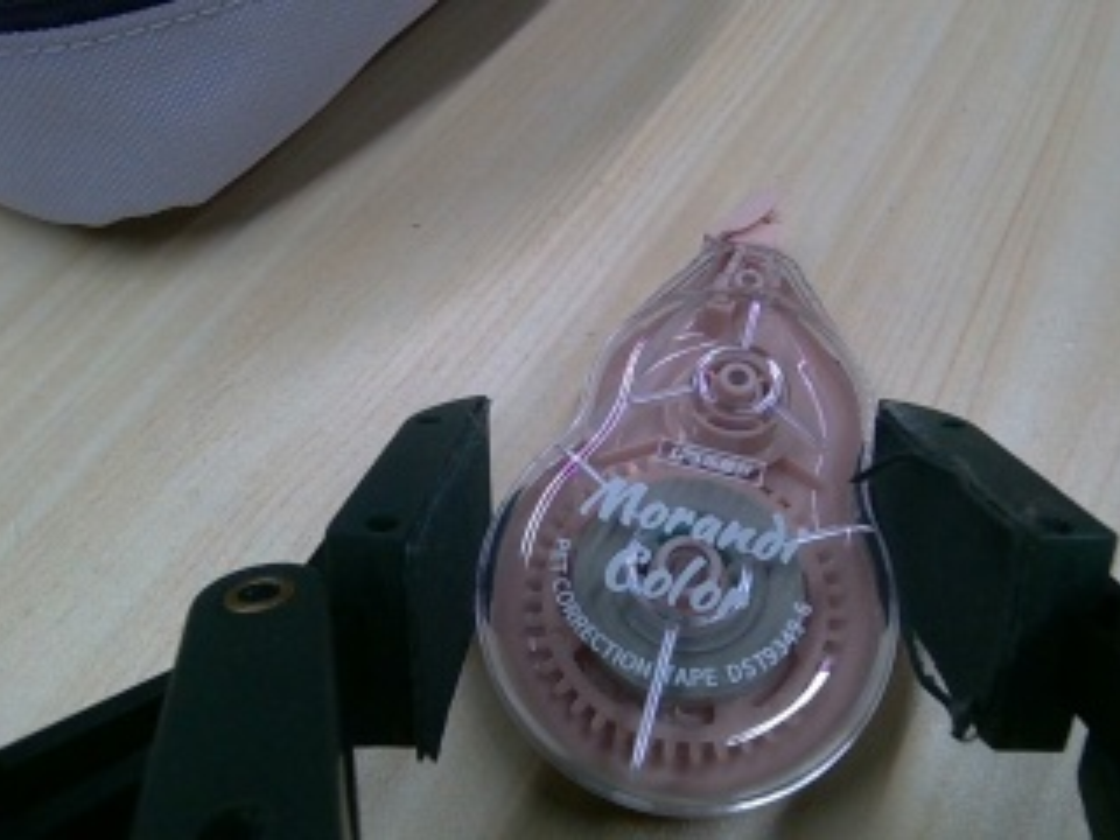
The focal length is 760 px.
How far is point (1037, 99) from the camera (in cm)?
16.1
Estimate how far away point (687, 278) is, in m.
0.119
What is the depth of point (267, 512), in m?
0.115
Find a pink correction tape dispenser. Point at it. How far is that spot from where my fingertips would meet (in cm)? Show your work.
Where the fingertips would meet: pixel (684, 470), depth ≈ 11.4 cm
Pink correction tape dispenser: pixel (687, 614), depth ≈ 8.1 cm
Ahead = object depth - fingertip depth = 8.1 - 11.4 = -3.3 cm
Right of the fingertips ≈ -0.2 cm
Down from the fingertips ≈ 1.3 cm
Distance = sqrt(ahead^2 + right^2 + down^2) = sqrt((-3.3)^2 + (-0.2)^2 + 1.3^2) = 3.6 cm
